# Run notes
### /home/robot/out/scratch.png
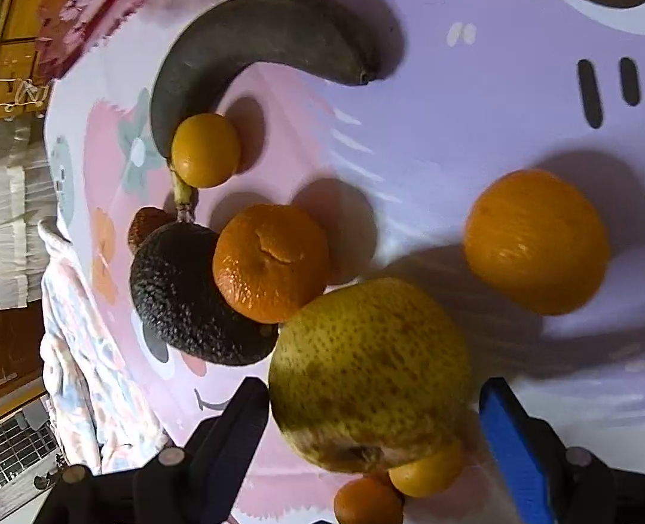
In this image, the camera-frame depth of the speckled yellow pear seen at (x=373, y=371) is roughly 9.3 centimetres.
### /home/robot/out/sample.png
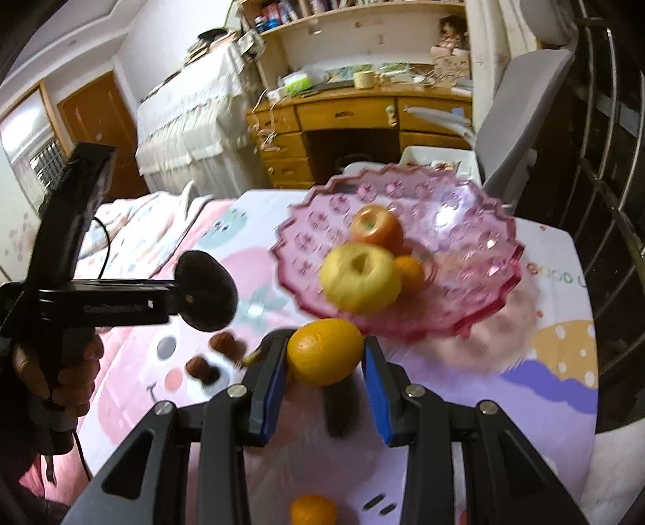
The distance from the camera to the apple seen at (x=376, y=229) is 28.4 centimetres.
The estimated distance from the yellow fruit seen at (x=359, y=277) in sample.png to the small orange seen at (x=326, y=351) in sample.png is 11.5 centimetres.
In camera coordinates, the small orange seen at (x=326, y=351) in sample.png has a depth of 10.1 centimetres.
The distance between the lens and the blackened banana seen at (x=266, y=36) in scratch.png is 11.7 centimetres.
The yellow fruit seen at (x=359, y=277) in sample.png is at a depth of 21.0 centimetres.
